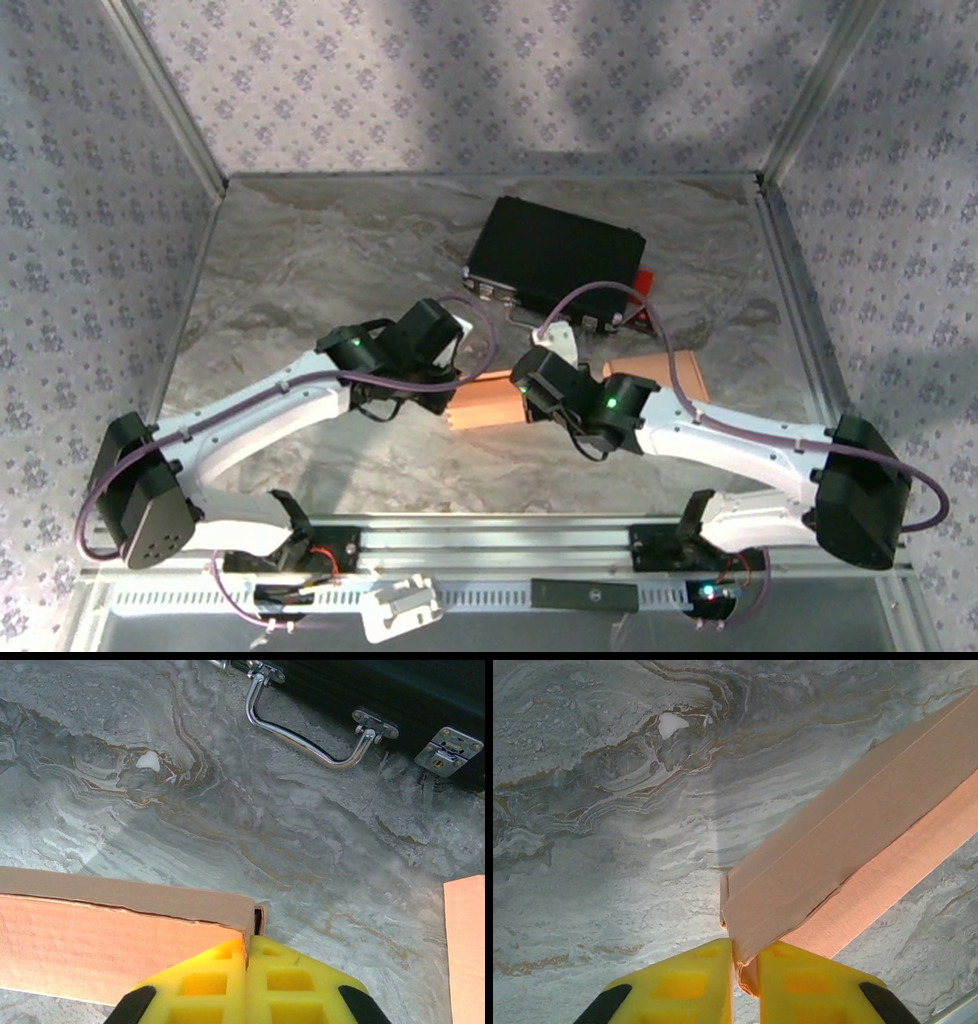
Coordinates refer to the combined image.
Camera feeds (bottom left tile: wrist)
Q1. Distance the end effector must still advance to come level with the metal handle @ (303,740)?
A1. Around 17.4cm to go.

Q2. Please find the distance between the paper box @ (114,925) and the gripper's fingertips.
A2. Something like 4.7cm.

Q3. Looking at the image, how far left or right of the fingertips is the metal handle @ (303,740)?
A3. Just about 4.7cm right.

Q4. Determine, in the wrist camera frame, whether the TCP must shift up or down to point straight at the metal handle @ (303,740).
A4. I'd say up.

